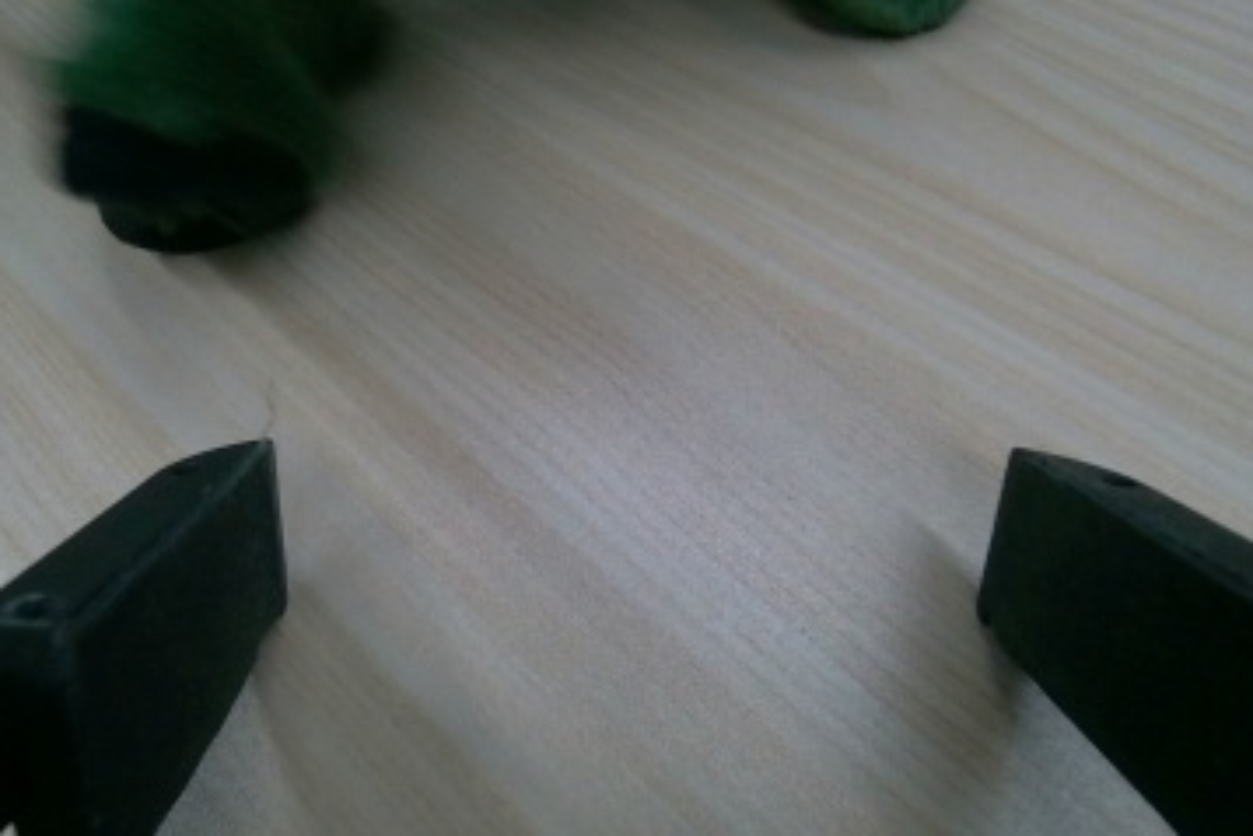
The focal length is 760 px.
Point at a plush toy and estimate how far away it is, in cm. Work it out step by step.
Pixel: (204, 78)
Endpoints: (64, 124), (330, 124)
Span in the image = 330 - 64 = 266 px
Real span ≈ 3.8 cm
Depth = focal length * real span / span in the image = 760 * 3.8 / 266 = 10.9 cm
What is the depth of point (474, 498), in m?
0.106
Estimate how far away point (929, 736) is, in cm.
9.1
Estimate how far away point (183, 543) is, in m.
0.065
